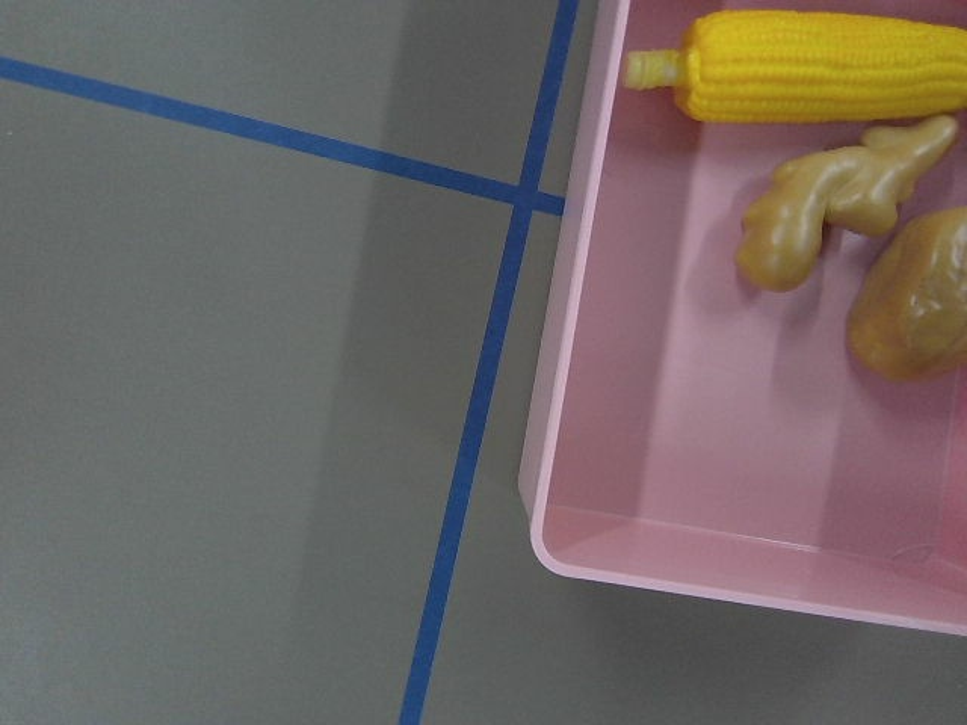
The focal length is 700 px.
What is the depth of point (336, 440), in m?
0.336
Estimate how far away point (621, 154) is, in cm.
35.5
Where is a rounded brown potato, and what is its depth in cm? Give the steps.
Position in the image: (914, 295)
Endpoints: (907, 224), (907, 379)
Size in pixels = 379 − 224 = 155 px
Real size ≈ 7.7 cm
Depth = focal length × real size / size in pixels = 700 × 7.7 / 155 = 34.8 cm
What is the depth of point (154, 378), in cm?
32.9
